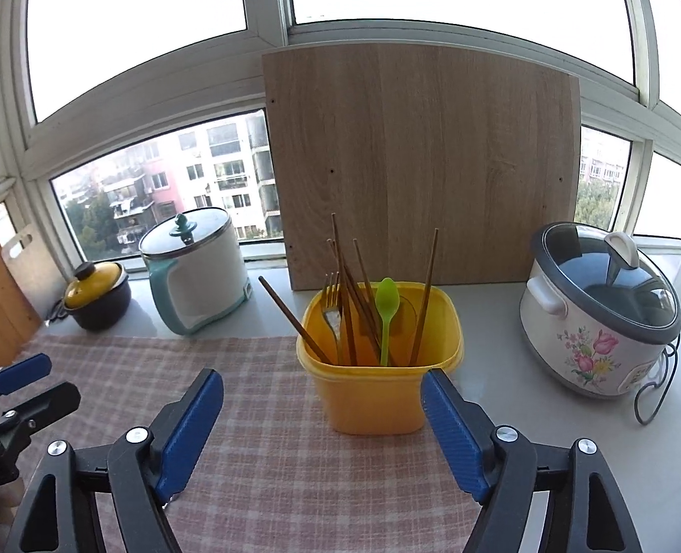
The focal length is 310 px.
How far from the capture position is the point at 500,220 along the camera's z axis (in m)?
0.47

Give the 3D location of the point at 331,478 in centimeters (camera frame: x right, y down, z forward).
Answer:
(-0.7, 21.3, 27.4)

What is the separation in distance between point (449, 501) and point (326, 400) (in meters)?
0.17

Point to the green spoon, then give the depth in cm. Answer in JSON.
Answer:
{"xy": [386, 307], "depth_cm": 30.5}

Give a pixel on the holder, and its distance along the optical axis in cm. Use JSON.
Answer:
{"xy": [380, 387], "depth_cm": 23.6}

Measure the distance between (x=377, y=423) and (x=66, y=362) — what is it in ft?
1.91

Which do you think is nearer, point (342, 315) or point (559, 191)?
point (342, 315)

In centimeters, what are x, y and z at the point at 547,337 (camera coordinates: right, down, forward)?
(26.9, 7.5, 32.7)

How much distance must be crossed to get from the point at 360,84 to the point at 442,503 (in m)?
0.54

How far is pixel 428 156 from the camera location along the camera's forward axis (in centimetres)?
43.5

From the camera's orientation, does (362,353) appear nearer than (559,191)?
Yes

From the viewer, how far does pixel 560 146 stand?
403mm

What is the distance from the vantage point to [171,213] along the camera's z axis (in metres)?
0.61

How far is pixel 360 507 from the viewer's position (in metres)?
0.24

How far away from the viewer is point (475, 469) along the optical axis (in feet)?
0.21

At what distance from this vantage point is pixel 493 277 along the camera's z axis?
20.59 inches

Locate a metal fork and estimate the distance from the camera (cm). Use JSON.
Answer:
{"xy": [332, 307], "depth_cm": 31.4}

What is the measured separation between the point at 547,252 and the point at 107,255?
96.4cm

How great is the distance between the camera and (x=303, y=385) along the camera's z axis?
1.248 feet

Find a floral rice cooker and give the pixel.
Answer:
[599,318]

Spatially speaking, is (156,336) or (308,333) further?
(156,336)
